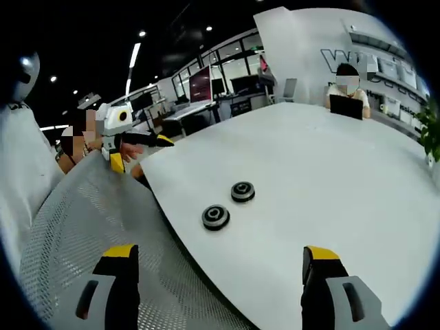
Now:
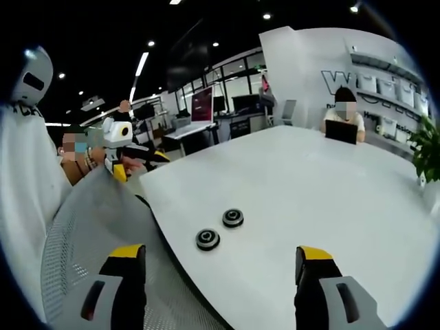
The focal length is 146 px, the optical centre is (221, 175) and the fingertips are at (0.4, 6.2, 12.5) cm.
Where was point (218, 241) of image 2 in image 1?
[227, 218]
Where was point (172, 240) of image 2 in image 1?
[176, 223]
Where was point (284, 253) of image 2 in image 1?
[297, 231]
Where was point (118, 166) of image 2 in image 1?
[115, 155]
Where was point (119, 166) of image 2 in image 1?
[116, 156]
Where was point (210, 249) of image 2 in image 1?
[219, 228]
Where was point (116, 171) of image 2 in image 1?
[113, 161]
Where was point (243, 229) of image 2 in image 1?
[255, 203]
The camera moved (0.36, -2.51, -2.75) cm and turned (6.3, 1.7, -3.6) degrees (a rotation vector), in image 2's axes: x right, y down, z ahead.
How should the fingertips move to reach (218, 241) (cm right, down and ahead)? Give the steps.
Match in image 1: (227, 218)
Lens distortion: small
Without the rotation = (227, 218) rotated by (-6.3, -1.7, 3.6) degrees = (219, 236)
Parallax in y = 236 - 241 = -5 px, too small to triangulate
Depth by eye ≈ 23.7 cm
Right of the camera ≈ -0.5 cm
Down from the camera ≈ 11.5 cm
From the fingertips = (right, down, depth) - fingertips = (-0.5, 11.5, 23.7) - (0.4, 6.2, 12.5) = (-0.9, 5.3, 11.2) cm
Between the fingers? no
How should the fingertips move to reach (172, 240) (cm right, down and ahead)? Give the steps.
Match in image 1: (176, 223)
Lens distortion: too large to triangulate
Depth by eye ≈ 26.5 cm
Right of the camera ≈ -9.9 cm
Down from the camera ≈ 13.2 cm
From the fingertips = (right, down, depth) - fingertips = (-9.9, 13.2, 26.5) - (0.4, 6.2, 12.5) = (-10.3, 7.0, 14.0) cm
Between the fingers? no
